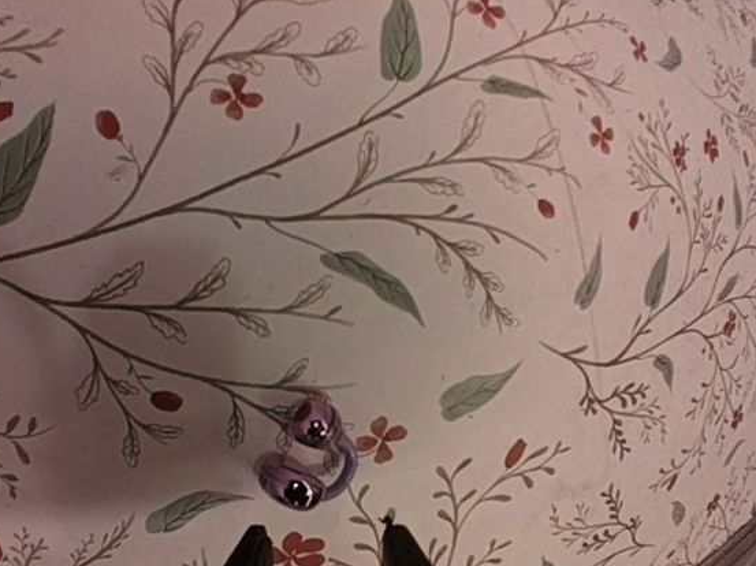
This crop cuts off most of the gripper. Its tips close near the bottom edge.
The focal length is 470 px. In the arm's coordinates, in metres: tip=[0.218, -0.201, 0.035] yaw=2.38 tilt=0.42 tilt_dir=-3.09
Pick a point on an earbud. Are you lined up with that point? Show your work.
Earbud: at (298, 491)
Going straight down, the gripper lands at: (296, 480)
Gap right in the image ≈ 0.001 m
Gap up in the image ≈ -0.004 m
Image right, in the arm's axes = (cos(yaw), sin(yaw)) = (cos(2.38), sin(2.38)) = (-0.724, 0.690)
Image up, in the arm's axes = (-sin(yaw), cos(yaw)) = (-0.690, -0.724)
Move = gap right × image right + gap up × image up = 0.001 × (-0.724, 0.690) + (-0.004) × (-0.690, -0.724) = (0.002, 0.004) m
New position = tip + move = (0.218, -0.201) + (0.002, 0.004) = (0.220, -0.197) m
Distance to move = √(0.002² + 0.004²) = 0.004 m
Lined up (within 0.02 m)? 0.004 < 0.02, so yes
